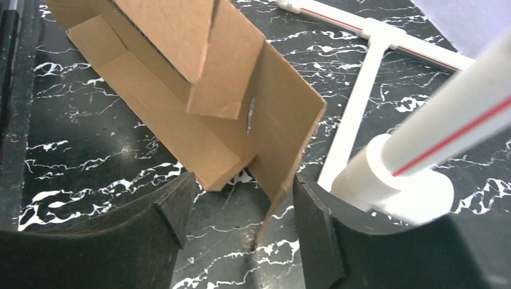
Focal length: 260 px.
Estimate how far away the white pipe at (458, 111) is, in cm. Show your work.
Real size ≈ 2.5 cm
Edges: (439, 88), (482, 140)
Apparent size = √((482 - 439)² + (140 - 88)²) = 67 px
Depth = focal length · real size / apparent size = 260 · 2.5 / 67 = 9.7 cm
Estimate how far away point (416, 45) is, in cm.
44.1
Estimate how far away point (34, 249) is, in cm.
4.2
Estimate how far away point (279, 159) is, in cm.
24.7
